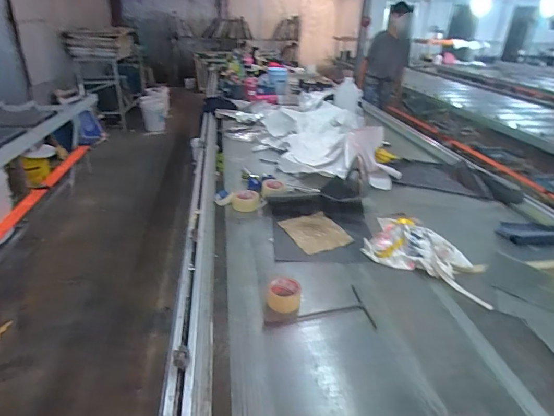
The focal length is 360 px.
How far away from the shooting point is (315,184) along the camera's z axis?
5.185ft

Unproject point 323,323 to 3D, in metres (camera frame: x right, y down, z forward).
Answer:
(0.118, 0.291, 0.915)

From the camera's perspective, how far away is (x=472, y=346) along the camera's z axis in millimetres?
838

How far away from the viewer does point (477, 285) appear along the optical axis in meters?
1.05

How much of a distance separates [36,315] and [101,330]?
0.32 metres

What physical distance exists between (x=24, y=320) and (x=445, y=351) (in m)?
1.83

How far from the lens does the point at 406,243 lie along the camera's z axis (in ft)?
3.78

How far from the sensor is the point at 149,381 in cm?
151.1

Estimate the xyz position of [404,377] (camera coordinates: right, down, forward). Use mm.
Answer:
(269, 358, 770)

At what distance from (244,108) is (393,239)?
1.63m

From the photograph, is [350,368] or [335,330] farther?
[335,330]

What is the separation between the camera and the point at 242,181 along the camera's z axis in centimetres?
161.6

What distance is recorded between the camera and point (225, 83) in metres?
2.81

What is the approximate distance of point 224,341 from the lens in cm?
178.7

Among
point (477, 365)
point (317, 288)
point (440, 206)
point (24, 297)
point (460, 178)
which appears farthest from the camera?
point (24, 297)

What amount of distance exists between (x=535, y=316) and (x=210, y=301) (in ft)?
2.74

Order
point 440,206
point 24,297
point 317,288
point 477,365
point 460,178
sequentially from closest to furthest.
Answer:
point 477,365
point 317,288
point 440,206
point 460,178
point 24,297

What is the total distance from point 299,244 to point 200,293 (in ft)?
1.30

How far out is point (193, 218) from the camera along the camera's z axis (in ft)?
4.19

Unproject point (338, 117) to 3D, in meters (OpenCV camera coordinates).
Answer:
(0.344, -0.507, 2.039)

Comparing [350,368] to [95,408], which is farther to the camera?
[95,408]

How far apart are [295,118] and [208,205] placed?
0.97m

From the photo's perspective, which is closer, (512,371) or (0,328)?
(512,371)
